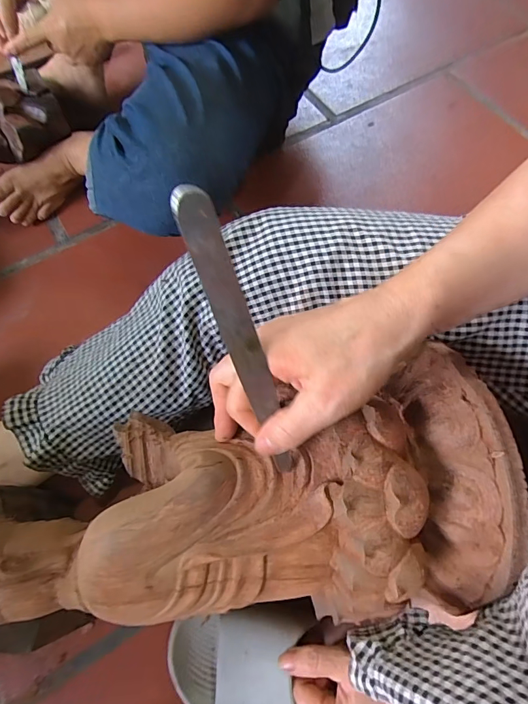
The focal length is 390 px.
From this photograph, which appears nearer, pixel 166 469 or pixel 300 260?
pixel 166 469

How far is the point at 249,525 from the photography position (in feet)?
0.814

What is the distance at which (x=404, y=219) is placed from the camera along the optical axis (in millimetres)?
356

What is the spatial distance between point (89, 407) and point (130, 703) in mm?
294

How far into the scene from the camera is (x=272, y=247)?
13.59 inches

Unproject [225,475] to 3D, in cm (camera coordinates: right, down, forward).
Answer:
(-2.5, 7.9, 25.2)

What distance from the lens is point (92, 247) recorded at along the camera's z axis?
0.604 m

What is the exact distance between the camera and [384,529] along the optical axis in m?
0.236

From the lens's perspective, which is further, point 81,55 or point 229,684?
point 81,55

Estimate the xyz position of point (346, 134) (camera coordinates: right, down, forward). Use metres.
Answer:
(0.149, -0.392, 0.704)

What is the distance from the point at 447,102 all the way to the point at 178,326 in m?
0.721

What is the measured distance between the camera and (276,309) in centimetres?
34.8

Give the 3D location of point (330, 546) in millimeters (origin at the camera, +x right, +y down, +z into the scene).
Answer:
(44, 129, 259)

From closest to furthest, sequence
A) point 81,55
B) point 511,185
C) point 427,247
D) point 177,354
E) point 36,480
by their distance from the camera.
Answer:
point 511,185 < point 427,247 < point 177,354 < point 36,480 < point 81,55

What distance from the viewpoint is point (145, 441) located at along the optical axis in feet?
0.957

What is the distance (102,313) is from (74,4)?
1.236ft

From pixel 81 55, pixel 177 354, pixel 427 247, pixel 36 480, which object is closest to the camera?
pixel 427 247

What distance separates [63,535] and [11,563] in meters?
0.032

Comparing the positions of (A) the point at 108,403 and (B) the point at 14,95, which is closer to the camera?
(A) the point at 108,403

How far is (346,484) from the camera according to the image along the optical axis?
0.796 feet

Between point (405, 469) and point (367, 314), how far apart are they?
105mm

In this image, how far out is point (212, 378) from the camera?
0.260 metres

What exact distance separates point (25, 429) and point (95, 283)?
0.252 meters
